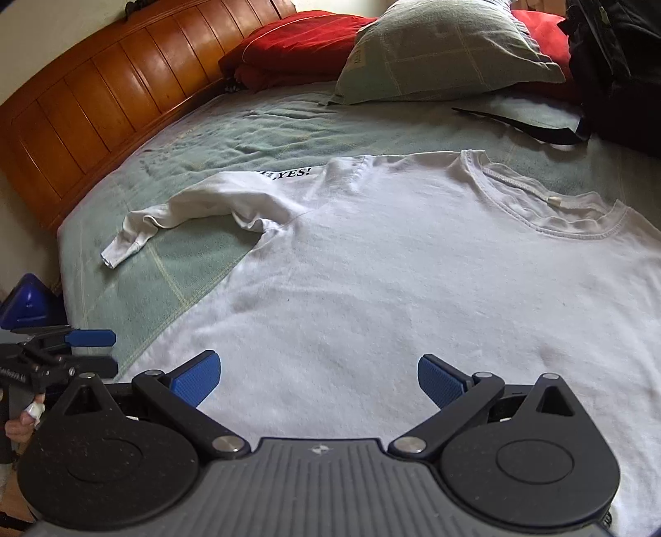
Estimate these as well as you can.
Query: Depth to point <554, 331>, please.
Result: 15.9 cm
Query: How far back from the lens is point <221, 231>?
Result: 35.0 cm
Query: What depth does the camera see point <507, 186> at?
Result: 26.3 cm
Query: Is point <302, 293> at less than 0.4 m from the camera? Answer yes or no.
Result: Yes
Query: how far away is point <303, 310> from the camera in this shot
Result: 23.8 cm
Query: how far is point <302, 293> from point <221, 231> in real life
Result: 15.9 cm
